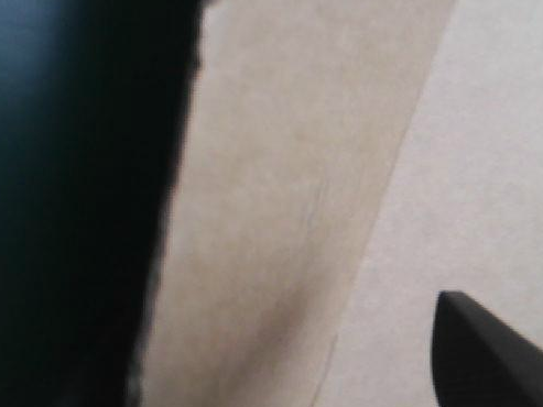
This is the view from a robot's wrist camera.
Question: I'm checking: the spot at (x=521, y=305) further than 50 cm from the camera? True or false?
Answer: False.

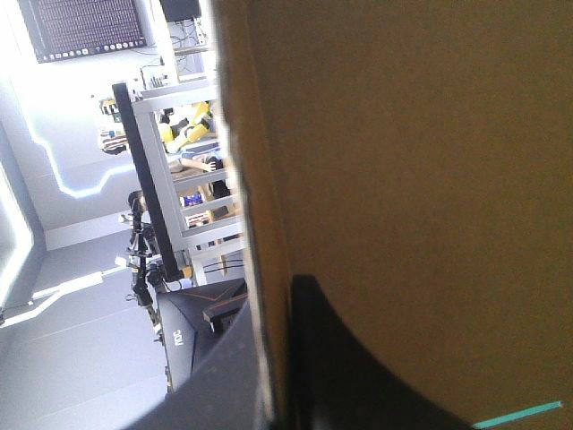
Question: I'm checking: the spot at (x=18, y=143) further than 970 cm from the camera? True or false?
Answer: False.

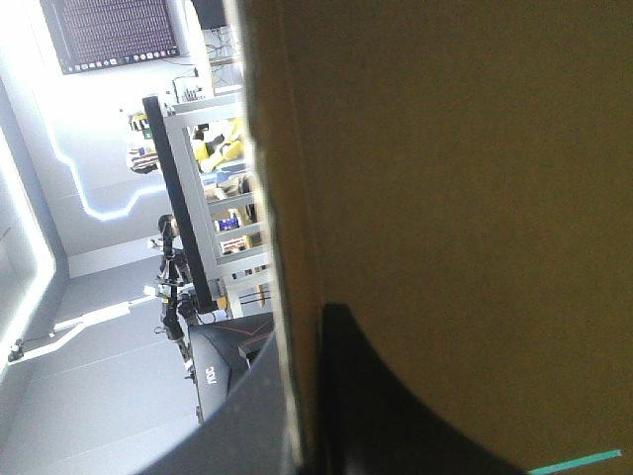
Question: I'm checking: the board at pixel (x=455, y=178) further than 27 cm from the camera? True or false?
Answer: False.

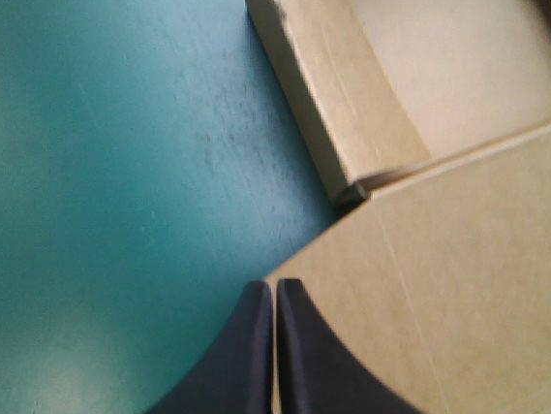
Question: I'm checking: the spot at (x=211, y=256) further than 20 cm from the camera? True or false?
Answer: True.

